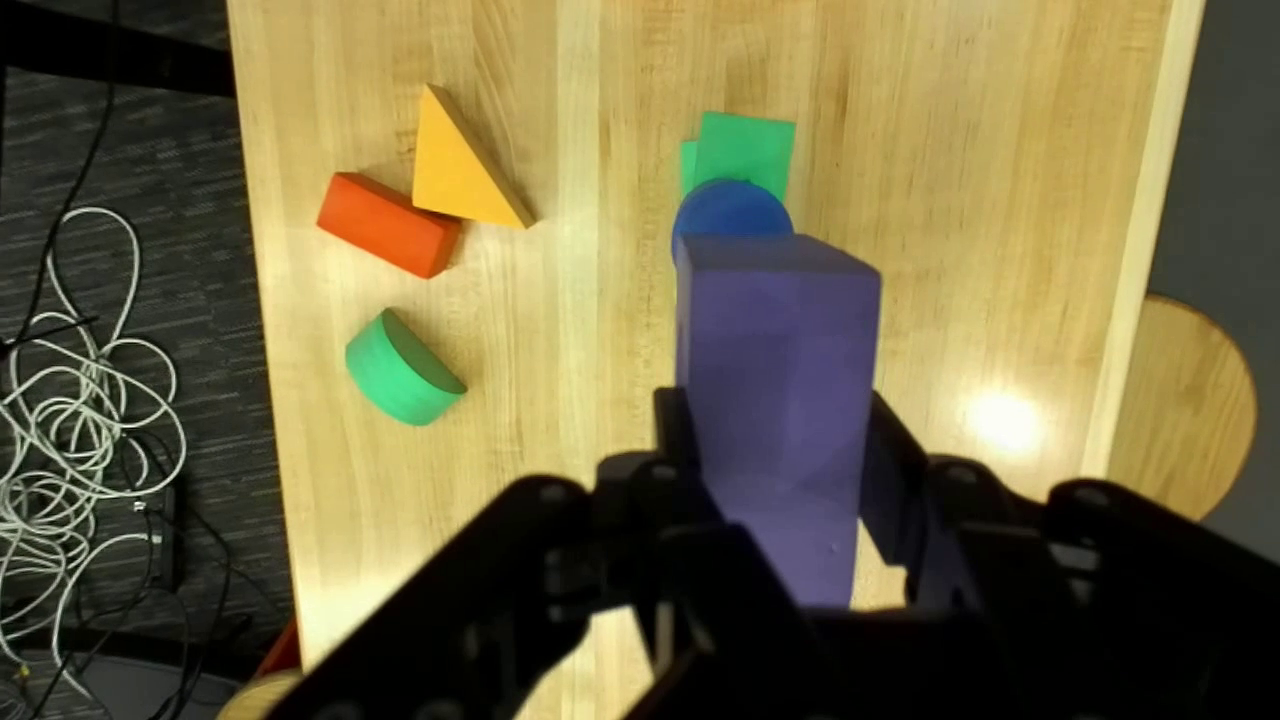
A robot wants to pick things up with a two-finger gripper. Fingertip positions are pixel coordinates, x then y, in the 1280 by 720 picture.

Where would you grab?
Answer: [[403, 168], [518, 151]]

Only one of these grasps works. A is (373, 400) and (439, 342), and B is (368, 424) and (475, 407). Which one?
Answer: A

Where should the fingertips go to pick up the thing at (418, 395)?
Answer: [[367, 411], [445, 328]]

